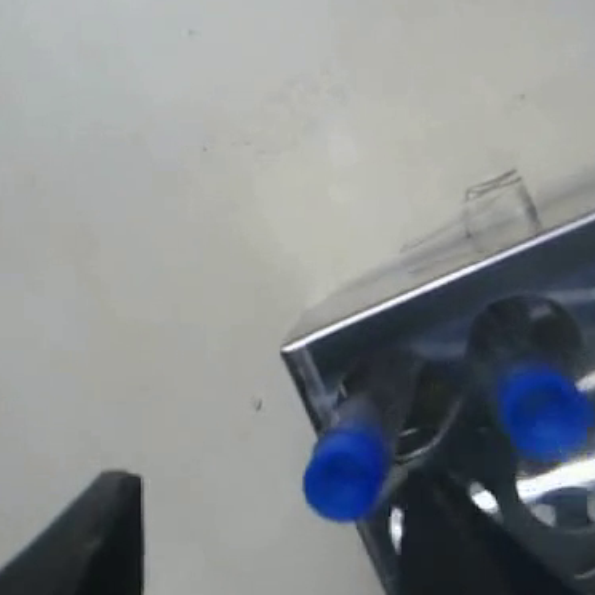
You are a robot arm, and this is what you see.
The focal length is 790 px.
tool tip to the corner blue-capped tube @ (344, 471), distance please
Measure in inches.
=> 0.7 in.
